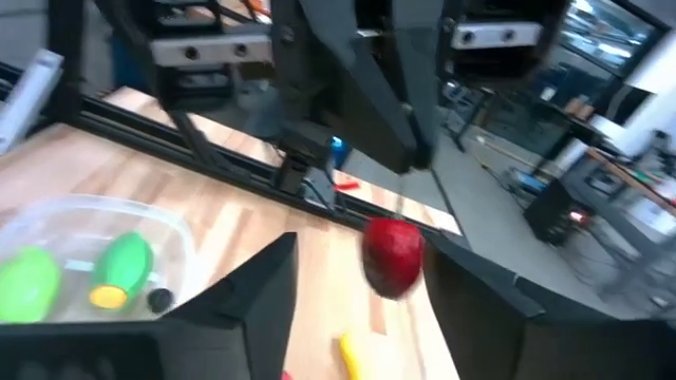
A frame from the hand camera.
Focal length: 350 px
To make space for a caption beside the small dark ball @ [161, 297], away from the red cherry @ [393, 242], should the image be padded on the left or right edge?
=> Left
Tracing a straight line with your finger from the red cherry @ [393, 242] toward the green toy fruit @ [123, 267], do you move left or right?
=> Left
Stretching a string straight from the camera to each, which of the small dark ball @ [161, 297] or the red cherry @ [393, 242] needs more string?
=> The small dark ball
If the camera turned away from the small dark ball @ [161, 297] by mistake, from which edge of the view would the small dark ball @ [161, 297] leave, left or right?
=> Left
